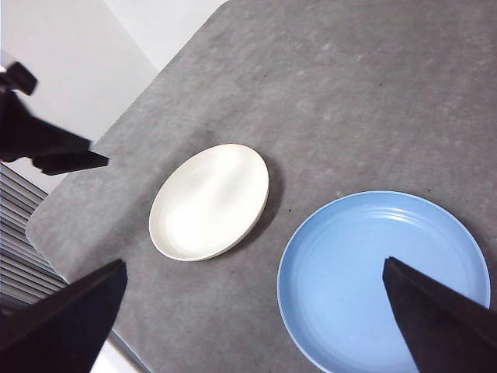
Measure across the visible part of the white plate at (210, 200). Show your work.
True size: about 19.6 cm
Edge pixels: (160, 252), (259, 154)
Size in the image = sqrt((259 - 160)^2 + (252 - 154)^2) = 139 px
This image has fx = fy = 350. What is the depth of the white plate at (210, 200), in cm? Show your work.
Depth = focal length * true size / size in the image = 350 * 19.6 / 139 = 49.4 cm
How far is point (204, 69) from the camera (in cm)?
77.5
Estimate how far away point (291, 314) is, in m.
0.369
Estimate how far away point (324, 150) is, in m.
0.494
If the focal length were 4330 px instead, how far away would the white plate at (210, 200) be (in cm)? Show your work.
Depth = focal length * true size / size in the image = 4330 * 19.6 / 139 = 610.6 cm
